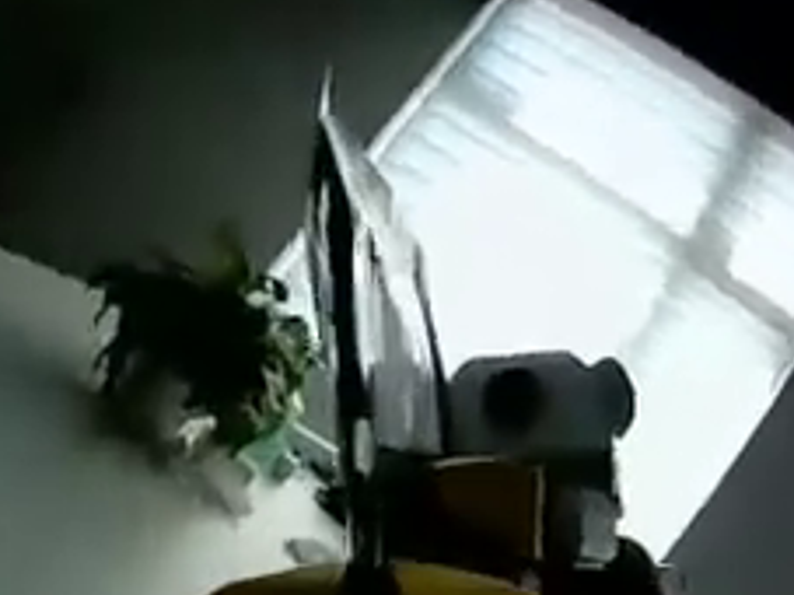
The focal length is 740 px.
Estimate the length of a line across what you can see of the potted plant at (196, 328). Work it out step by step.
Physical size ≈ 32.7 cm
Edges: (180, 261), (228, 452)
Size in the image = √((228 − 180)² + (452 − 261)²) = 197 px
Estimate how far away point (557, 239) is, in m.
2.618
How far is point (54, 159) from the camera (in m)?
3.089
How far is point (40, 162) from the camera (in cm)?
310.3
